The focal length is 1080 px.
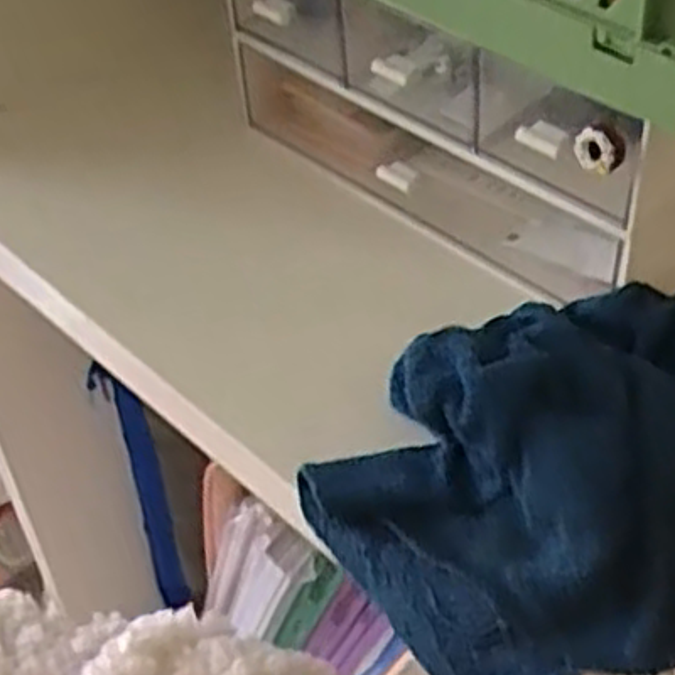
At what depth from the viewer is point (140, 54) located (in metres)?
0.840

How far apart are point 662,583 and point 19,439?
19.91 inches

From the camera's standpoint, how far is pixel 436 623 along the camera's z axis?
1.085 ft

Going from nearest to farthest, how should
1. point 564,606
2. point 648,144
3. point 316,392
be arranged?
point 564,606 < point 648,144 < point 316,392

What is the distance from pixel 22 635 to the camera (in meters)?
0.361

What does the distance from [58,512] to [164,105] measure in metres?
0.311

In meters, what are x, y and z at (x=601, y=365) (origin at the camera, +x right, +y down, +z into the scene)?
(0.090, 0.010, 0.364)

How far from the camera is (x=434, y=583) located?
1.096 feet

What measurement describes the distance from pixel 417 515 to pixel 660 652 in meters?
0.087

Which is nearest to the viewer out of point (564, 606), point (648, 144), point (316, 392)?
point (564, 606)

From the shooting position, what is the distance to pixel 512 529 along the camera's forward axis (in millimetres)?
340

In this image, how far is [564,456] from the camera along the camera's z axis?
33.1 centimetres

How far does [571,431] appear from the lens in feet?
1.087

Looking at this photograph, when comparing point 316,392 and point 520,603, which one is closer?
point 520,603

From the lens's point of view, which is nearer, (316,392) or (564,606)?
(564,606)

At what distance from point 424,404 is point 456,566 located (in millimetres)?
52

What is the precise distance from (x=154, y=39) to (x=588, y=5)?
1.671 ft

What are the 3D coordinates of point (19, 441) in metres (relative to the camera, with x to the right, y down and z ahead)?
(-0.203, 0.067, 0.724)

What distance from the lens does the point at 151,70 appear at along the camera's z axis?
838 mm

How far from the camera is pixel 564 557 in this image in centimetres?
32.1

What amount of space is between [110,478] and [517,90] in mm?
401

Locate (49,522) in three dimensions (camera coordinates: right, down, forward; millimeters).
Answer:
(-197, 128, 771)

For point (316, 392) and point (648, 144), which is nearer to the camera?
point (648, 144)
